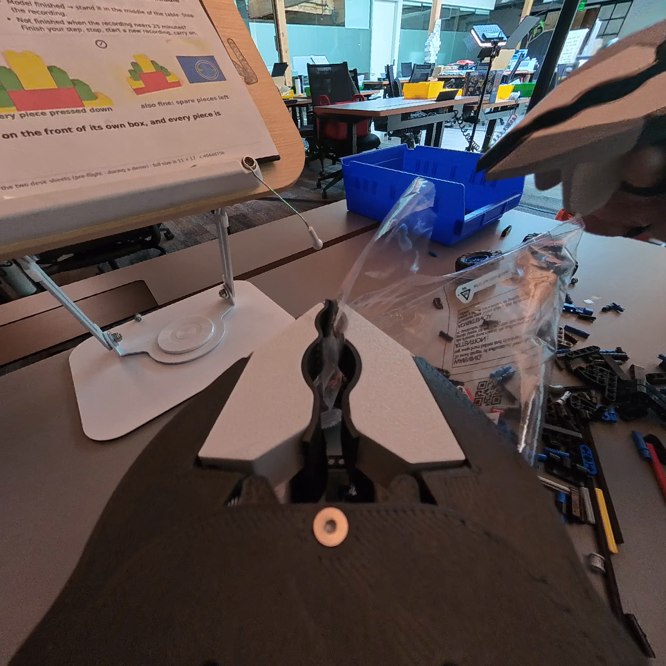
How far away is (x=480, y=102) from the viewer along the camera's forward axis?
2.36 metres

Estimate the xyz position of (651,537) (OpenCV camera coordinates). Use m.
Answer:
(0.207, 0.133, 0.182)

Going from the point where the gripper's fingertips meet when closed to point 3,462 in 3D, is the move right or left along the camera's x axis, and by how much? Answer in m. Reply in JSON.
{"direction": "left", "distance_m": 0.274}

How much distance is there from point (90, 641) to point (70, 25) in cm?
33.7

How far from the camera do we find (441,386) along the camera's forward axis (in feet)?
0.27

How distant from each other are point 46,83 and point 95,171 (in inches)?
2.50

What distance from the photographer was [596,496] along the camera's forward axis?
19.6 cm

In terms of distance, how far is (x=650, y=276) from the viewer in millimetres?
400

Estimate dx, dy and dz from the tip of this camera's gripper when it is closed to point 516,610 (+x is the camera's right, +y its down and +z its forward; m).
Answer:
(0.026, 0.055, -0.111)

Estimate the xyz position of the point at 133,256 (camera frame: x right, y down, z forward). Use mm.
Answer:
(-1447, -558, 2029)

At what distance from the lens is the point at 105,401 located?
269 mm

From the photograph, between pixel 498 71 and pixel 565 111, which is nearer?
pixel 565 111

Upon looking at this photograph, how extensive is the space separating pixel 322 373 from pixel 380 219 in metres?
0.54

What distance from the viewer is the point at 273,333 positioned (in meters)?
0.33

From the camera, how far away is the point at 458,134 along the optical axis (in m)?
4.54

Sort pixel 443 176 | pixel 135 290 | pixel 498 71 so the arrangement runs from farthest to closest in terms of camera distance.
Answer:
pixel 498 71
pixel 443 176
pixel 135 290

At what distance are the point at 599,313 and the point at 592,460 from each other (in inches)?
8.78

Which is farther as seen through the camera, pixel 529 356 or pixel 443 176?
pixel 443 176

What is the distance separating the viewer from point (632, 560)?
0.17 metres

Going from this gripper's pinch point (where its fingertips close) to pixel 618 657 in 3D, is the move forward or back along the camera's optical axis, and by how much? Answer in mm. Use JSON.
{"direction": "back", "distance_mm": 112}

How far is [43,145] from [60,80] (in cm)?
5.1

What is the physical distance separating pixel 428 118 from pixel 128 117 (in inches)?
106.42

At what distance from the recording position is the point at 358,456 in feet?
0.23

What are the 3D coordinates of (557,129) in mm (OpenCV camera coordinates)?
(116, -105, 145)

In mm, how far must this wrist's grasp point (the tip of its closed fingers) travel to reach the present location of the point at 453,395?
86

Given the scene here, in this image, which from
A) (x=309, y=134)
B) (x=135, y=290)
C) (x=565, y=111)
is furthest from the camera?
(x=309, y=134)

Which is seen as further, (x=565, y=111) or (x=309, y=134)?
(x=309, y=134)
